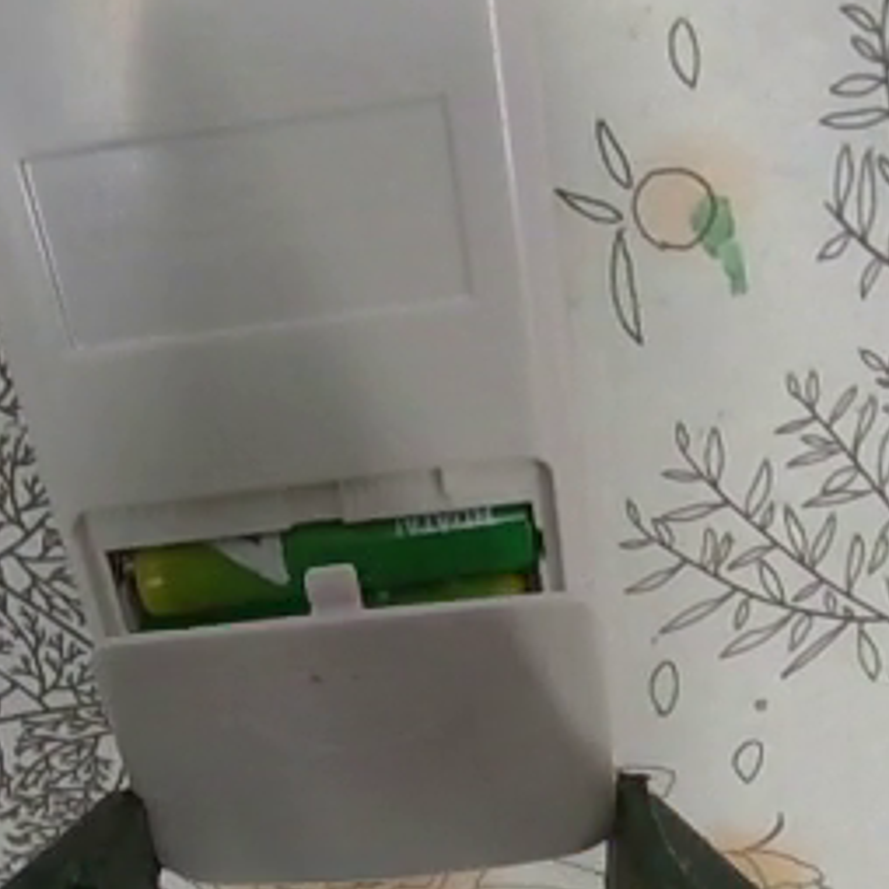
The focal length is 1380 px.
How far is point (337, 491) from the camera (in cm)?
13.5
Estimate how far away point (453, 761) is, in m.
0.140
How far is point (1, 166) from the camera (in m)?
0.122
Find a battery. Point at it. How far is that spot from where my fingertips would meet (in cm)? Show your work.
Where the fingertips would meet: pixel (387, 822), depth ≈ 14.9 cm
Battery: pixel (232, 579), depth ≈ 14.1 cm
Forward = object depth - fingertip depth = 14.1 - 14.9 = -0.8 cm
Right of the fingertips ≈ -1.6 cm
Down from the fingertips ≈ -2.6 cm
Total distance = √(forward² + right² + down²) = √((-0.8)² + (-1.6)² + (-2.6)²) = 3.2 cm
